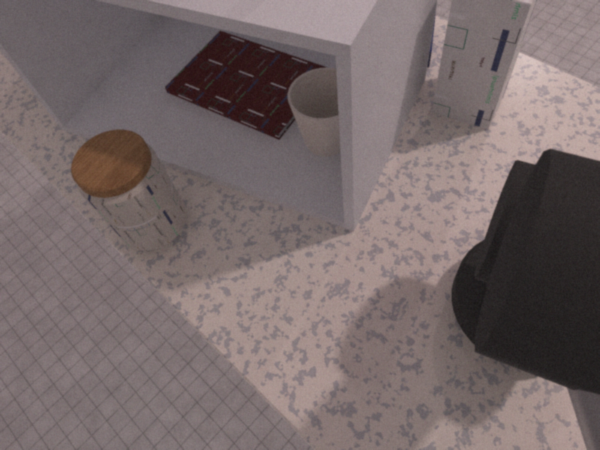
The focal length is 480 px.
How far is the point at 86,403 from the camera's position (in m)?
1.43

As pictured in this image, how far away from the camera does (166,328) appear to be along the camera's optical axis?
1518mm

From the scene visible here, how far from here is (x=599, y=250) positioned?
0.17 m

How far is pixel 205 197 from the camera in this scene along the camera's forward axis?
1.959 feet

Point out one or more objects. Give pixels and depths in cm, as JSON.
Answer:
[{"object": "jar", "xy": [129, 189], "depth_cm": 47.1}, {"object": "cup", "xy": [319, 103], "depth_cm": 59.8}, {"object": "book", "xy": [242, 82], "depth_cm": 66.3}]

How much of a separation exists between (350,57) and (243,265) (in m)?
0.28

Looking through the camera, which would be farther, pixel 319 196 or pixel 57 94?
pixel 57 94

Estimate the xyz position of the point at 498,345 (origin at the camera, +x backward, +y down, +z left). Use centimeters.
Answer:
(-20.0, 5.0, -8.3)

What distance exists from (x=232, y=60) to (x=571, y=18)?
1950 millimetres

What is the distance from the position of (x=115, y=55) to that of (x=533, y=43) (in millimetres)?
1850

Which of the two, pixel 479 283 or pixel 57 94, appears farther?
pixel 57 94

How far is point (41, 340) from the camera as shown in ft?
5.06

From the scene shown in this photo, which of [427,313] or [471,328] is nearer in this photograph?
[471,328]

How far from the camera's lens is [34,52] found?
59.3 cm

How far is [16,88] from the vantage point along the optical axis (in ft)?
2.44

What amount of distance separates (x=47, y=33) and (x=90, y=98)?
4.35 inches

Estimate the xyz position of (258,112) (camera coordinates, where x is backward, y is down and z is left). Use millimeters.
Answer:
(-631, -149, 55)

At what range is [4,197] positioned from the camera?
6.119 ft
